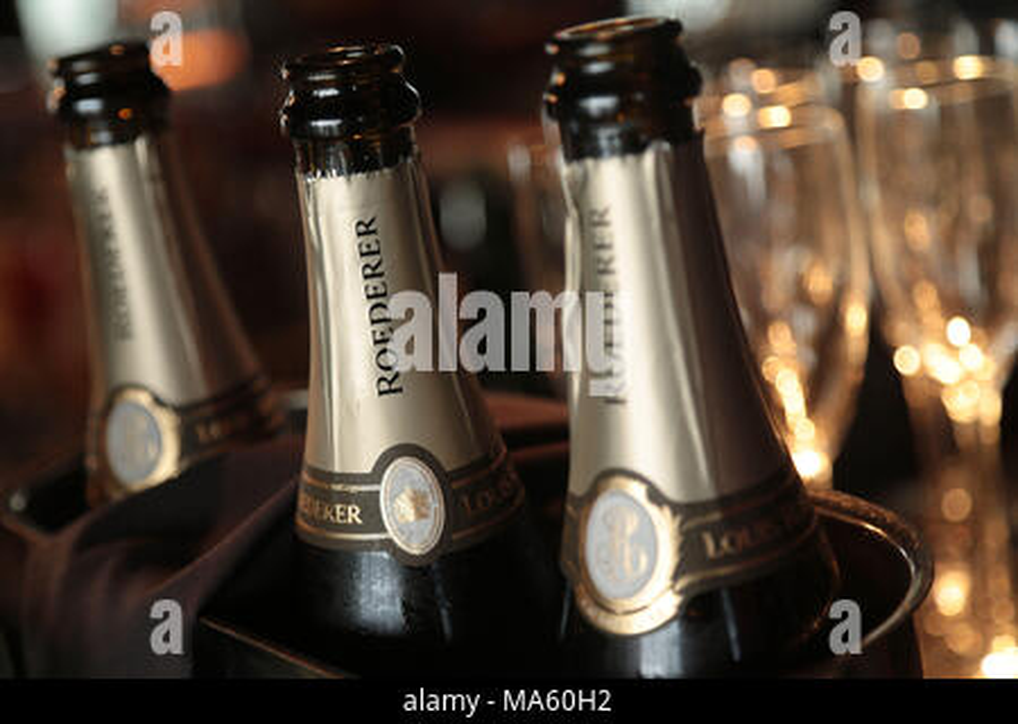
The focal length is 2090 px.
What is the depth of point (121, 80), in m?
0.508
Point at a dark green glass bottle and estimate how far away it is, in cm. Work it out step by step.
Position in the image: (668, 394)
Edges: (609, 23), (713, 675)
Size in pixels = √((713 - 609)² + (675 - 23)²) = 660 px
Real size ≈ 13.6 cm
Distance = focal length × real size / size in pixels = 2090 × 13.6 / 660 = 43.1 cm
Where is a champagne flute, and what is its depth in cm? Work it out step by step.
Position in the image: (795, 261)
Edges: (758, 75), (826, 483)
Size in pixels = √((826 - 758)² + (483 - 75)²) = 414 px
Real size ≈ 12.6 cm
Distance = focal length × real size / size in pixels = 2090 × 12.6 / 414 = 63.6 cm
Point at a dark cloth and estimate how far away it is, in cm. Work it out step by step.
Position in the image: (150, 564)
Edges: (26, 659), (302, 449)
Size in pixels = √((302 - 26)² + (659 - 449)²) = 347 px
Real size ≈ 8.3 cm
Distance = focal length × real size / size in pixels = 2090 × 8.3 / 347 = 50.0 cm
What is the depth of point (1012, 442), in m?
0.757
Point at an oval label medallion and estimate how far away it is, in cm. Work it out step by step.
Position in the image: (620, 546)
Edges: (618, 492), (623, 598)
Size in pixels = √((623 - 618)² + (598 - 492)²) = 106 px
Real size ≈ 2.2 cm
Distance = focal length × real size / size in pixels = 2090 × 2.2 / 106 = 43.4 cm
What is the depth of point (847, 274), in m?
0.635
